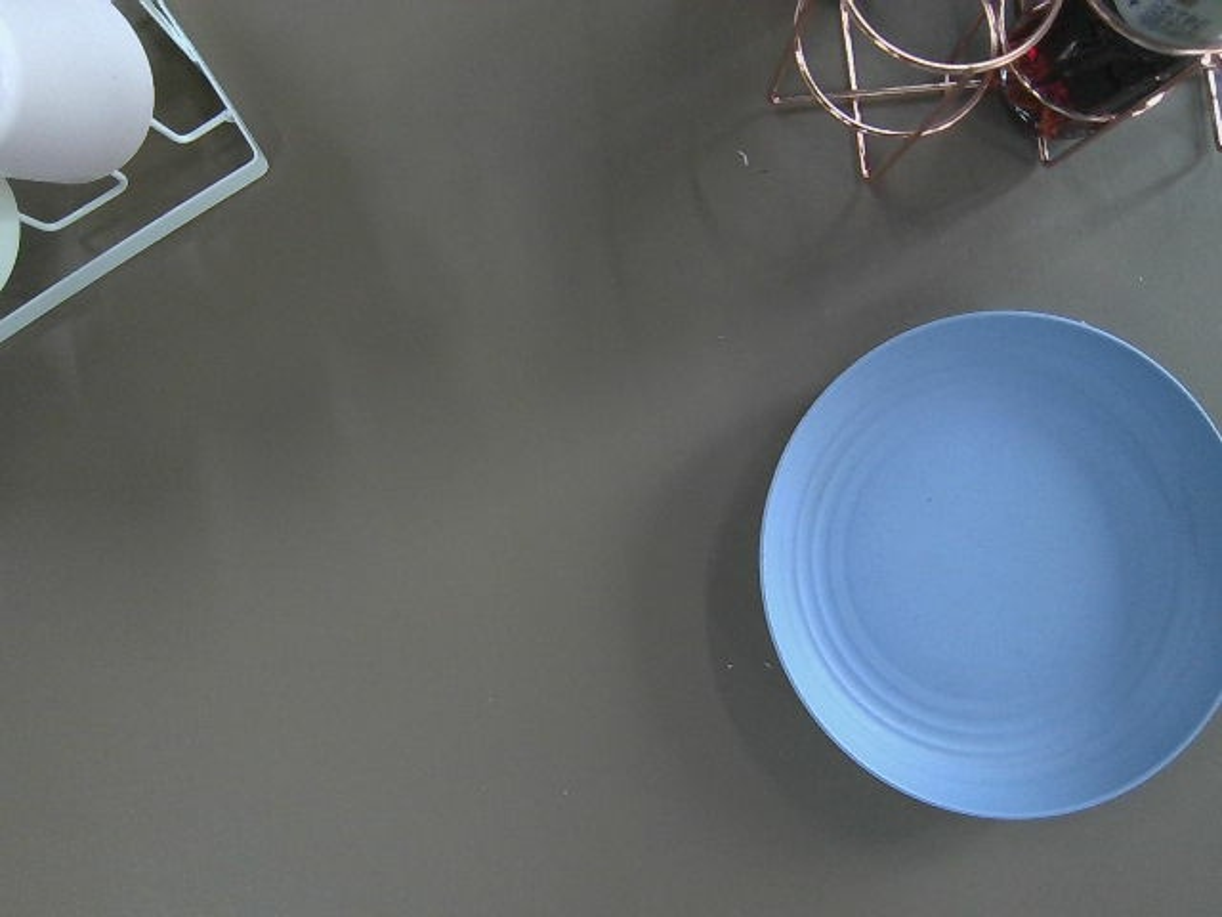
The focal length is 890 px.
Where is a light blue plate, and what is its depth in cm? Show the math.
Position in the image: (1003, 564)
Edges: (990, 312), (990, 816)
Size in the image = 816 - 312 = 504 px
Physical size: about 22.8 cm
Distance from the camera = focal length * physical size / size in the image = 890 * 22.8 / 504 = 40.3 cm
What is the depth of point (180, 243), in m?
0.41
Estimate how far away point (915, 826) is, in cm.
41.7
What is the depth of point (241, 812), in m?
0.41
